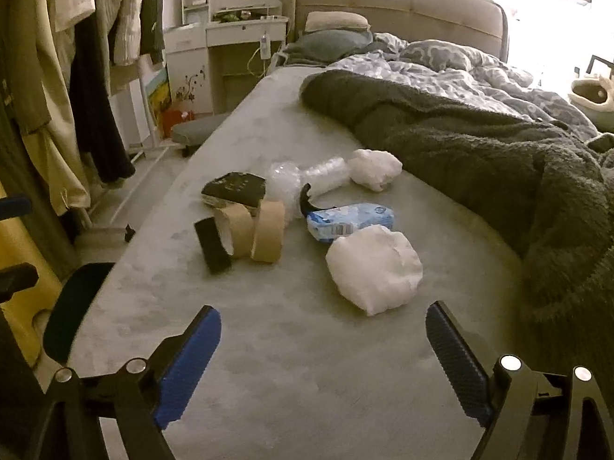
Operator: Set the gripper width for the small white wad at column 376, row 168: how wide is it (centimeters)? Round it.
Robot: Close to 6 centimeters.
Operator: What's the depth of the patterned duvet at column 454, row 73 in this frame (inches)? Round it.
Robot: 38 inches or so.
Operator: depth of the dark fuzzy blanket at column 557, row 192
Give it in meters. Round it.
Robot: Estimated at 0.18 meters.
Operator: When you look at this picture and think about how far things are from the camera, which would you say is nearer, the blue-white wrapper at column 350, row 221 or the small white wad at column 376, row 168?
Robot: I'd say the blue-white wrapper.
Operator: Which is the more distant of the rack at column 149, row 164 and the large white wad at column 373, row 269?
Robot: That's the rack.
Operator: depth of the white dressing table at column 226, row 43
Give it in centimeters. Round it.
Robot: It's about 136 centimeters away.
